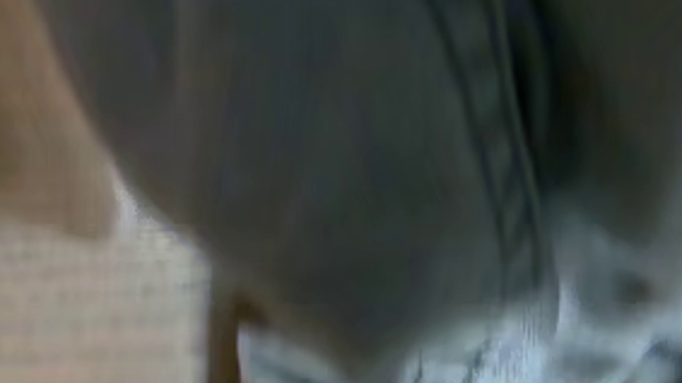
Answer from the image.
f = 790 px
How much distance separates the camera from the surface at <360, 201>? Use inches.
3.7
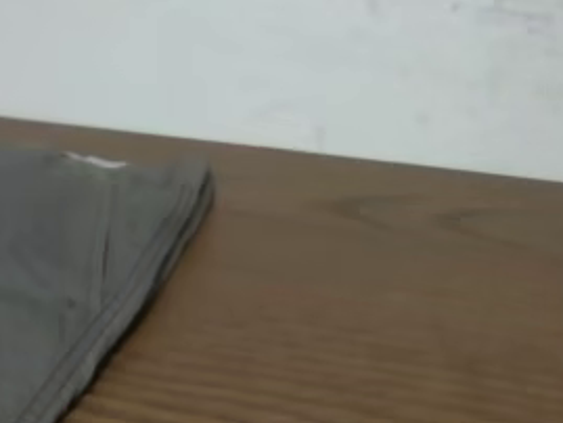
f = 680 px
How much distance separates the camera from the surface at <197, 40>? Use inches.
23.9
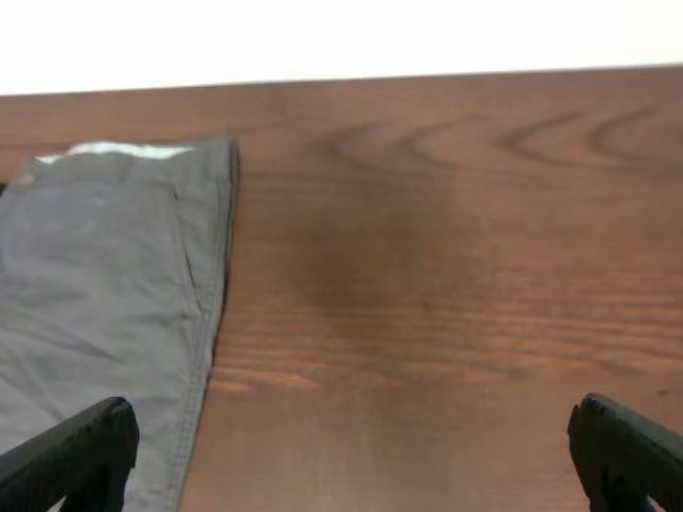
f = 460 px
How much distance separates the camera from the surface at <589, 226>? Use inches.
17.7
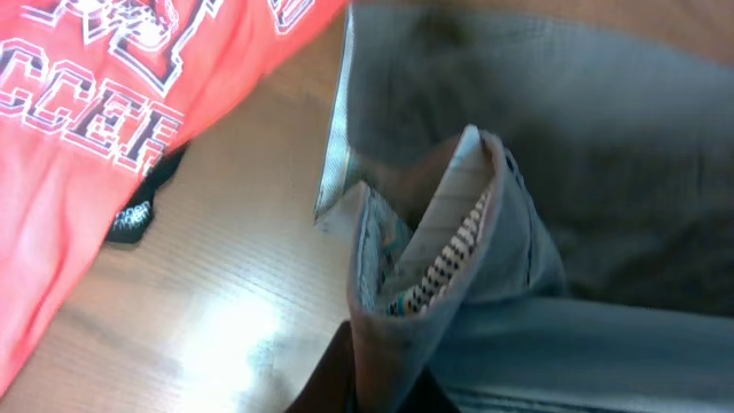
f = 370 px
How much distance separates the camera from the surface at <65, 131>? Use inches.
10.6
